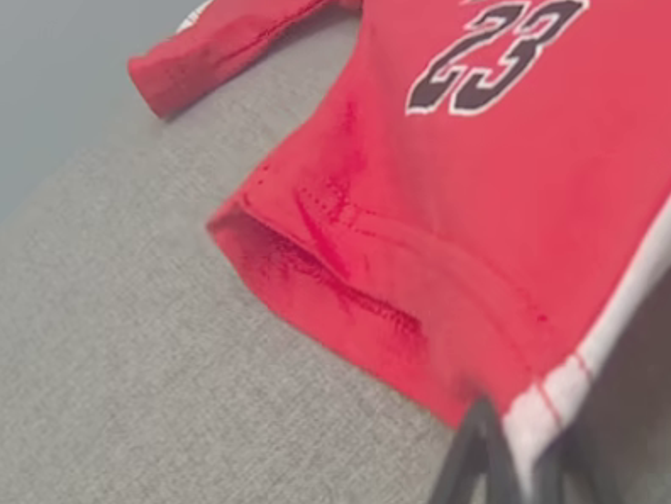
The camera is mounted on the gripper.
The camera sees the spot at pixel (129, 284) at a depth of 25.5 cm.
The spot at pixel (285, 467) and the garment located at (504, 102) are 8.7 cm apart.
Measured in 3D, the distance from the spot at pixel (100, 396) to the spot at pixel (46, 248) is 8.8 cm.
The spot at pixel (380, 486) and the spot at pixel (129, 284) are 11.9 cm apart.
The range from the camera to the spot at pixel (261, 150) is 25.9 cm.
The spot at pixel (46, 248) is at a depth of 30.3 cm.
